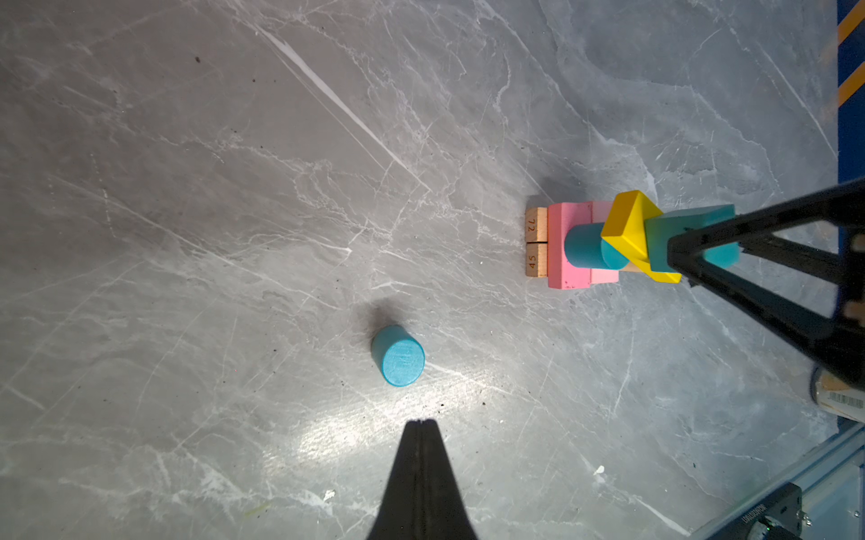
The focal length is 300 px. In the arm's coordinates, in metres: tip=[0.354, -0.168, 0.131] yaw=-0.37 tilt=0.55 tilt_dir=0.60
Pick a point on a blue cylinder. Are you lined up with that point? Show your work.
Blue cylinder: at (398, 351)
Where the gripper would land: (360, 342)
Gap right in the picture ≈ 0.018 m
Gap up in the picture ≈ 0.001 m
Picture right, in the arm's axes = (cos(yaw), sin(yaw)) = (cos(-0.37), sin(-0.37)) = (0.932, -0.362)
Picture up, in the arm's axes = (-sin(yaw), cos(yaw)) = (0.362, 0.932)
Move = gap right × picture right + gap up × picture up = 0.018 × (0.932, -0.362) + 0.001 × (0.362, 0.932) = (0.017, -0.006) m
Target = tip + move = (0.354, -0.168) + (0.017, -0.006) = (0.371, -0.174) m
Length of the move = √(0.017² + (-0.006)²) = 0.018 m
Lined up (within 0.02 m)? 0.018 < 0.02, so yes
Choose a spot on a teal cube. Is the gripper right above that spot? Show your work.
Teal cube: at (668, 226)
Where the gripper would land: (360, 342)
Gap right in the picture ≈ 0.162 m
Gap up in the picture ≈ 0.071 m
Picture right, in the arm's axes = (cos(yaw), sin(yaw)) = (cos(-0.37), sin(-0.37)) = (0.932, -0.362)
Picture up, in the arm's axes = (-sin(yaw), cos(yaw)) = (0.362, 0.932)
Move = gap right × picture right + gap up × picture up = 0.162 × (0.932, -0.362) + 0.071 × (0.362, 0.932) = (0.177, 0.008) m
Target = tip + move = (0.354, -0.168) + (0.177, 0.008) = (0.531, -0.160) m
Length of the move = √(0.177² + 0.008²) = 0.177 m
Lined up (within 0.02 m)? 0.177 ≥ 0.02, so no
